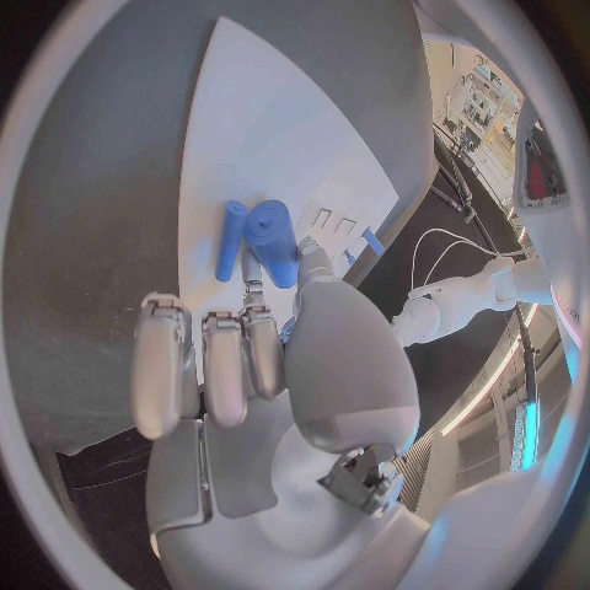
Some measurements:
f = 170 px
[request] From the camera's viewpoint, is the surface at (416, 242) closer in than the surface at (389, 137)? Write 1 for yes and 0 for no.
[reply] 0
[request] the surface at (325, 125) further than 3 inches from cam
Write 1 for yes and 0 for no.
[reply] 1
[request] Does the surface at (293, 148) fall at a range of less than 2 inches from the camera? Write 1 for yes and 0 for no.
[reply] 0
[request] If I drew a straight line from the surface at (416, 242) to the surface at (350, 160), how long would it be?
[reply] 25.9 inches
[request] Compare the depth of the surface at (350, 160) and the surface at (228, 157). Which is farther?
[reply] the surface at (350, 160)
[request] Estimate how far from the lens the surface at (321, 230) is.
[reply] 6.6 inches
